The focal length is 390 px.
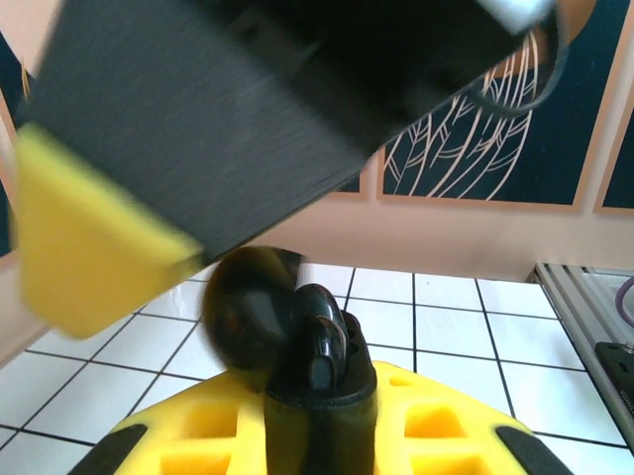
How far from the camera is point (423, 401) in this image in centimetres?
7.0

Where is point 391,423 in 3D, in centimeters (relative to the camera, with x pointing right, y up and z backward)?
(1.3, -3.0, -6.4)

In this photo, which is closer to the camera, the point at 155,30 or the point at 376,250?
the point at 155,30

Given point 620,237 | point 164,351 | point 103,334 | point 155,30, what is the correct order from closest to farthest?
1. point 155,30
2. point 164,351
3. point 103,334
4. point 620,237

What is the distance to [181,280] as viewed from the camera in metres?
0.066

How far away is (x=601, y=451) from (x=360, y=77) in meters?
0.459

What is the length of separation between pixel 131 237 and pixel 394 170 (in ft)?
2.122

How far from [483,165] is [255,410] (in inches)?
25.90

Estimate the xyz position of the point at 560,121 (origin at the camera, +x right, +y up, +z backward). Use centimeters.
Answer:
(37.0, 17.9, -58.5)

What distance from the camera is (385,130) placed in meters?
0.079

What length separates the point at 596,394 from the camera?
0.428m

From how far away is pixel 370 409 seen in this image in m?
0.063

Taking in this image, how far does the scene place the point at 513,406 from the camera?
0.416 m

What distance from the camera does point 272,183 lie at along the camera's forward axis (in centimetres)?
6.6

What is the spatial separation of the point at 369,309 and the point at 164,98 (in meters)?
0.539

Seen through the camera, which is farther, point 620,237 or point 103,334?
point 620,237

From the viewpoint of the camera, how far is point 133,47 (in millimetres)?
61

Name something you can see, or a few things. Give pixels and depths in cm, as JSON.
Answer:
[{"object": "black charging case", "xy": [620, 374], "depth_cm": 43.9}, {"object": "glossy black earbud", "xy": [332, 341], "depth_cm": 6.8}]
